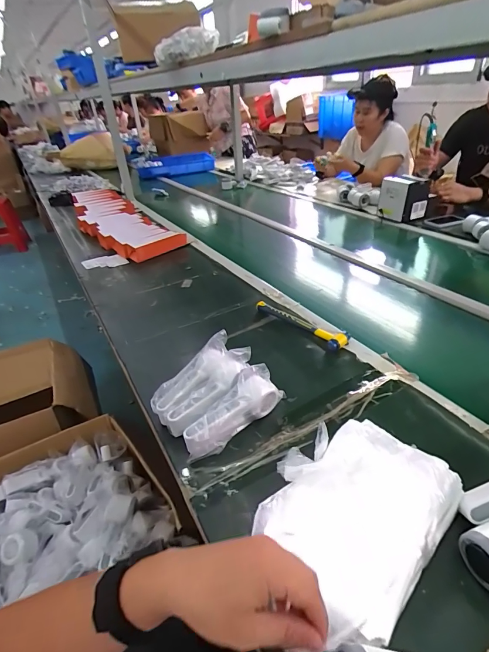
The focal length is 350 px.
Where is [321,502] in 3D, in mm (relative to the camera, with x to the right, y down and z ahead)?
(88, 203, 404)

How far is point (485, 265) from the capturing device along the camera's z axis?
109.0 centimetres

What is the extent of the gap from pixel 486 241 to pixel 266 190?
1.210m

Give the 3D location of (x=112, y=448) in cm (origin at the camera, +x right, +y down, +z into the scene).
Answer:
(-36.6, 33.8, 97.6)

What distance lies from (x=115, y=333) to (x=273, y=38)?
67.4 cm

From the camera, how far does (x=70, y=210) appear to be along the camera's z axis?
1761 mm

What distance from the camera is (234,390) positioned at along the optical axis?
57.6cm

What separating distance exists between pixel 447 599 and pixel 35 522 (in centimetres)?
82.5

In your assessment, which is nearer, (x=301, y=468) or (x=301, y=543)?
(x=301, y=543)

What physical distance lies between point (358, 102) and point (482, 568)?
1948 millimetres

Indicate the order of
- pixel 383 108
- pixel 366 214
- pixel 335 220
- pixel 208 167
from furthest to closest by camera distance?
pixel 208 167 > pixel 335 220 > pixel 383 108 > pixel 366 214

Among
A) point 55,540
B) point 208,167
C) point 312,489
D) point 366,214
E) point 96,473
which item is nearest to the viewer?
point 312,489

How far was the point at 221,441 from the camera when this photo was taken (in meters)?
0.540

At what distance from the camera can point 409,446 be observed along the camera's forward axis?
0.466 metres

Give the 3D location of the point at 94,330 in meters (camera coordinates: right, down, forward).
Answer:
(-0.925, 0.027, 2.178)

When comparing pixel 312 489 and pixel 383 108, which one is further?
pixel 383 108

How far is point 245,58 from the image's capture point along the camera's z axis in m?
0.725

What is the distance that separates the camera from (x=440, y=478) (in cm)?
42.7

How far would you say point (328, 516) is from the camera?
15.40 inches

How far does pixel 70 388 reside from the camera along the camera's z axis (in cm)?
130.2

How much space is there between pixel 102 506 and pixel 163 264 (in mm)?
716

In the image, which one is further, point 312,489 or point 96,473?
point 96,473

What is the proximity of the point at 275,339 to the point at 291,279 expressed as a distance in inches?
33.74
